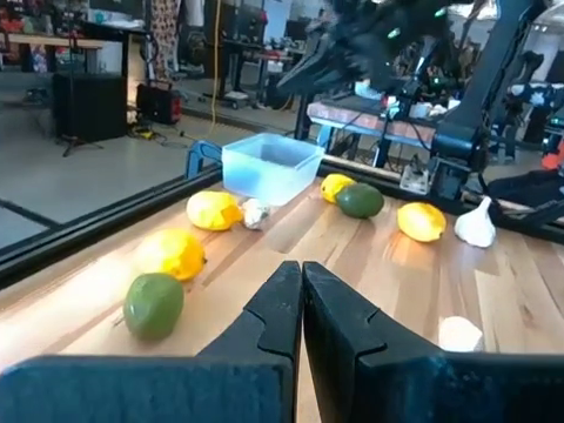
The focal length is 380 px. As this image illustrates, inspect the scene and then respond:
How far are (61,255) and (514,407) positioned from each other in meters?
0.422

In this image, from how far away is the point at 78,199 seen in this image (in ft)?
7.792

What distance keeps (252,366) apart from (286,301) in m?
0.043

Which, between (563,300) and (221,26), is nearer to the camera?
(563,300)

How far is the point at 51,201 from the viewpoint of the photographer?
2.282m

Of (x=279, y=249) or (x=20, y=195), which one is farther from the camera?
(x=20, y=195)

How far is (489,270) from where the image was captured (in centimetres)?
51.4

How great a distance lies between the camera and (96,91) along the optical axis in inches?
132.18

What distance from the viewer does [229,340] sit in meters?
0.062

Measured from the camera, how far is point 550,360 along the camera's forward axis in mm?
36

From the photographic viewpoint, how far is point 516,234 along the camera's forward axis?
2.150ft

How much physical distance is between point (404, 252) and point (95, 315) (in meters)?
0.387

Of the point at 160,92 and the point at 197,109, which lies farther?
the point at 197,109

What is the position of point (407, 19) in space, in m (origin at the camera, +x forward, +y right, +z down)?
(0.422, 0.137, -0.211)

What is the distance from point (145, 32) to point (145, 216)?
412.8 cm

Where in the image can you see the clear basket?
[269,166]

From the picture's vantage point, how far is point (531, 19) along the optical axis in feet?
1.977

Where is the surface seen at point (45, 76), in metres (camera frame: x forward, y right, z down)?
(3.323, -2.127, -1.207)
